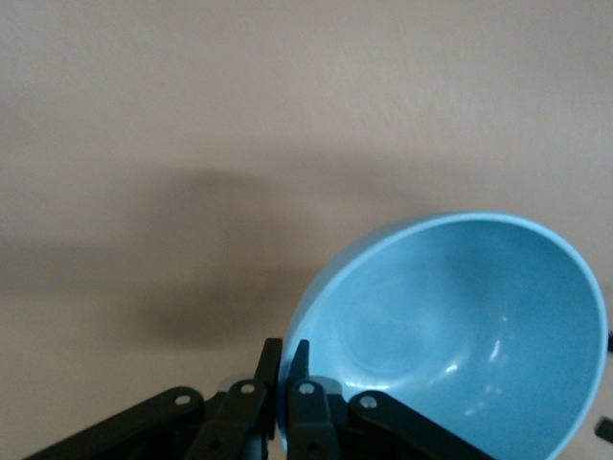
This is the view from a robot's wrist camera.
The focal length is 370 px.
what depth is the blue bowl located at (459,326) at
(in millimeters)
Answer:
191 mm.
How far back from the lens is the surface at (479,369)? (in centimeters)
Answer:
18.9 cm.
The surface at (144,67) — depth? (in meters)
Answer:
0.222 m.
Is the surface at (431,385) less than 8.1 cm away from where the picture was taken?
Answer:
No.
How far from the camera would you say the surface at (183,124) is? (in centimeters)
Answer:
23.8 cm.
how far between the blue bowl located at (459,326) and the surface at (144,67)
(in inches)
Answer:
9.2 in.
